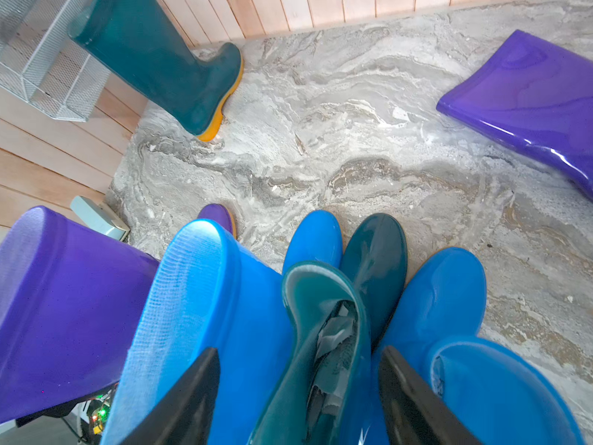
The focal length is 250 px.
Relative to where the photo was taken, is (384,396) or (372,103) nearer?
(384,396)

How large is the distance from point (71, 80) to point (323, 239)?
67.4cm

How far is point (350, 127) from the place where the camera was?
45.6 centimetres

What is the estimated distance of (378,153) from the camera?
1.379 ft

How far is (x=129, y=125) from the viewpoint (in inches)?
28.67

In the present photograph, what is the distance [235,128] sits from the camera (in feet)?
1.836

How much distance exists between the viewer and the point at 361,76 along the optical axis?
48.0 centimetres

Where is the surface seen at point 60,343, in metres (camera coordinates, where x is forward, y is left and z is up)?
(0.233, 0.216, -0.104)

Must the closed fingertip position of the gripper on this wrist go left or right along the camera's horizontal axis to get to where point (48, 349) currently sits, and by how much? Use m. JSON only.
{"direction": "left", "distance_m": 0.222}

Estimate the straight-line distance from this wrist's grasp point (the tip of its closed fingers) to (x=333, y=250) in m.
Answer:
0.272

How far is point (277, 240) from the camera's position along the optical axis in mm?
439

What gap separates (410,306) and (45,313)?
0.361m

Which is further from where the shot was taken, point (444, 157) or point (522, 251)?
point (444, 157)

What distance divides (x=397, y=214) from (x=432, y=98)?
0.203m

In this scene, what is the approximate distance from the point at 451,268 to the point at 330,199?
0.202 m

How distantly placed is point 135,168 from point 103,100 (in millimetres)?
200

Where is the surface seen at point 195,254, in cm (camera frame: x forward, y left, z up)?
(16.0, 6.4, -1.9)

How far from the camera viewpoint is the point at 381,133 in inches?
16.94

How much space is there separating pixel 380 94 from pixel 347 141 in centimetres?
10.2

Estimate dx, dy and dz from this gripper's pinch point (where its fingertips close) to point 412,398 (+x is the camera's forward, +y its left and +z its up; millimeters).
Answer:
(-26, -31, 4)

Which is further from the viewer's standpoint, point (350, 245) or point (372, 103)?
point (372, 103)

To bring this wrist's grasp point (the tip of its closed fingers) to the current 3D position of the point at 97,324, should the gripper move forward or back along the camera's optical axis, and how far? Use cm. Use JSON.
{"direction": "forward", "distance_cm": 15.8}

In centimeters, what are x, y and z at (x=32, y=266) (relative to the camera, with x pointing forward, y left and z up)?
(20.6, 21.5, -3.3)

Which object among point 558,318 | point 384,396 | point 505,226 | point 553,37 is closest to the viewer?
point 384,396

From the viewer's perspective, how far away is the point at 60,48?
0.538 m

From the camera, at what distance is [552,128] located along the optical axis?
30.4 cm

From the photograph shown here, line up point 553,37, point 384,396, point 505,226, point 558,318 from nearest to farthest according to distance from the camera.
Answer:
1. point 384,396
2. point 558,318
3. point 505,226
4. point 553,37
